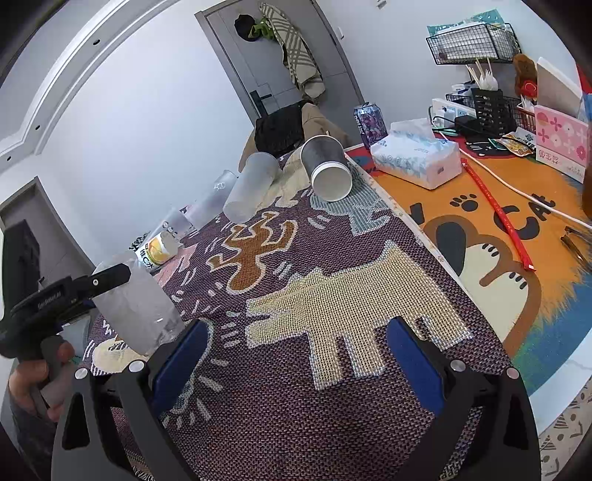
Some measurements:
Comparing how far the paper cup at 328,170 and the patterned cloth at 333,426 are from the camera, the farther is the paper cup.
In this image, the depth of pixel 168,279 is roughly 38.3 cm.
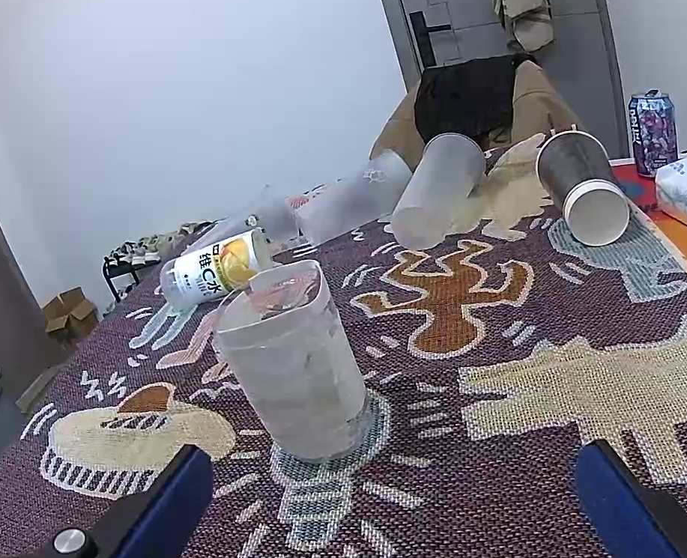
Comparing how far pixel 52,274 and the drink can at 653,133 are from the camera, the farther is pixel 52,274.
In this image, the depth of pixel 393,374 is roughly 31.4 cm.
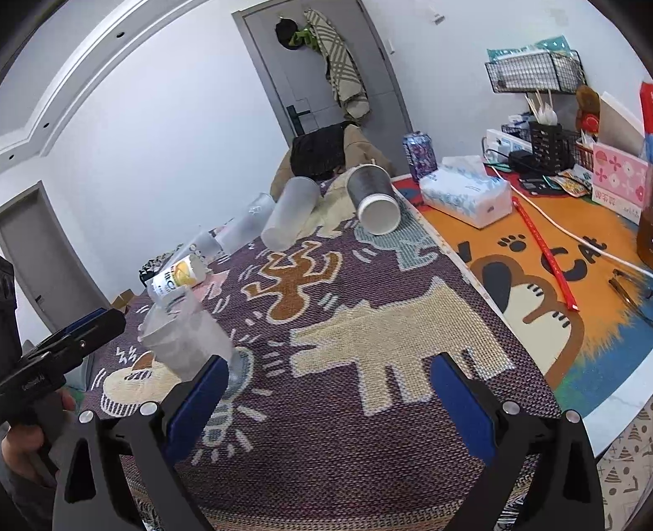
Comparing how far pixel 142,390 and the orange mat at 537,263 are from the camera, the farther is pixel 142,390.
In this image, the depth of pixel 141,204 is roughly 172.9 cm.
